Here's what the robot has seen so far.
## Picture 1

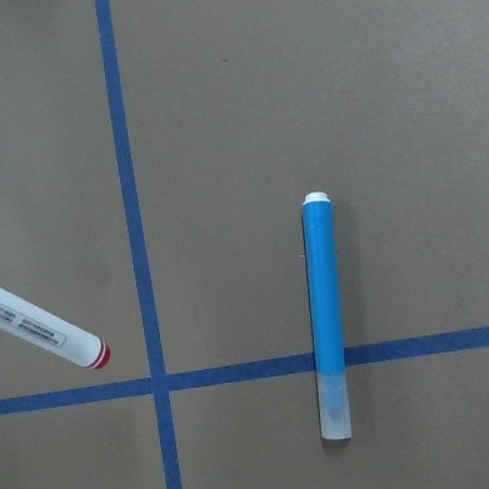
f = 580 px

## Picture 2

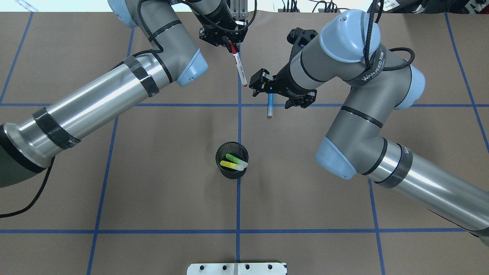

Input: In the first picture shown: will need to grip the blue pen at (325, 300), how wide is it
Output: 1.7 centimeters
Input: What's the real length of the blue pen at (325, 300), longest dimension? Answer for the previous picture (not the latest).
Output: 13.4 centimeters
